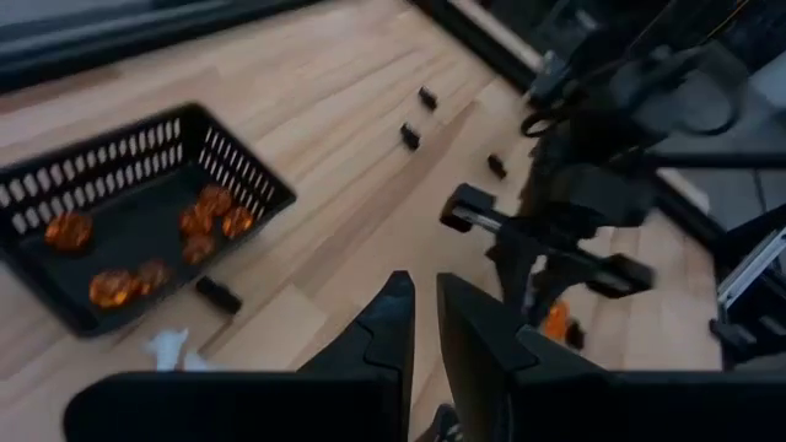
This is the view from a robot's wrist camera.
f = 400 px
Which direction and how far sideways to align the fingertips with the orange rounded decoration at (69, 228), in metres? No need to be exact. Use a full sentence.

The left-right offset of the orange rounded decoration at (69, 228) with respect to the end effector is 0.22 metres to the left.

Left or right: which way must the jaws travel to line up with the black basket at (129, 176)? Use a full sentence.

In the photo, the black basket at (129, 176) is found to the left of the gripper.

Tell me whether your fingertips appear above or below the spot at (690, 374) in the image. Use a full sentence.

In the image, the fingertips are above the spot at (690, 374).

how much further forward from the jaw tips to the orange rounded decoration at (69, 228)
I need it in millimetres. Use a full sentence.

Looking down the gripper's axis, the fingertips are behind the orange rounded decoration at (69, 228) by 142 millimetres.

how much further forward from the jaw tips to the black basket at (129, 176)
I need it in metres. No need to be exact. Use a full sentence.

Counting only the direction the gripper points, the black basket at (129, 176) is ahead of the jaw tips by 0.18 metres.

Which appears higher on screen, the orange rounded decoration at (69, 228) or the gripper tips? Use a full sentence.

In the 2D image, the orange rounded decoration at (69, 228) appears higher than the gripper tips.

